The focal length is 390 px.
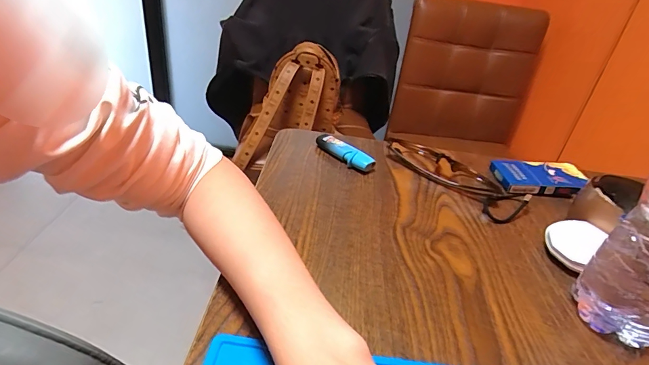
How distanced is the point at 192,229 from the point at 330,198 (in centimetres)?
15.3

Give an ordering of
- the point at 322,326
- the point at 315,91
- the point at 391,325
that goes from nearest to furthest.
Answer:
the point at 322,326, the point at 391,325, the point at 315,91

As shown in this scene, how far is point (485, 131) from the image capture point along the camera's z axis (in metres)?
1.40

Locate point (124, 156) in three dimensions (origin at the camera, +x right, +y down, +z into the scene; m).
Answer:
(-0.132, -0.017, 0.259)

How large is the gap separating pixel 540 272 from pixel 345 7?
3.674 ft

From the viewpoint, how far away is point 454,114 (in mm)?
1378

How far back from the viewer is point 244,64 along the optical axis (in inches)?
50.72

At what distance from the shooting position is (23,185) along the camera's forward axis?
1.49 metres

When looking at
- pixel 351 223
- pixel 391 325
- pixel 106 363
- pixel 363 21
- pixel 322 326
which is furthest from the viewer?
pixel 363 21

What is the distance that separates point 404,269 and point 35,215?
1649 mm

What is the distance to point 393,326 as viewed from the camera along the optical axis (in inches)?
10.84

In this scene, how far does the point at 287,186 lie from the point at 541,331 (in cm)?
25.8

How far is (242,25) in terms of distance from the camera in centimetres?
124.0

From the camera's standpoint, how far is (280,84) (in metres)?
1.01

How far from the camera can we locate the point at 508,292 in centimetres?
31.8

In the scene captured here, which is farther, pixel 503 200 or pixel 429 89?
pixel 429 89

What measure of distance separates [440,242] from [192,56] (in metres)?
1.62

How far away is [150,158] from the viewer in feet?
0.92

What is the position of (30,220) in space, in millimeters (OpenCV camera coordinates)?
(-1103, 143, 1472)

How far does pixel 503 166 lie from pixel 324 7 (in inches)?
39.16

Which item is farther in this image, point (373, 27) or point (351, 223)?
point (373, 27)

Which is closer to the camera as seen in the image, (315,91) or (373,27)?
(315,91)

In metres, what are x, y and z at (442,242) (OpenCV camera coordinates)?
(0.108, 0.055, 0.361)
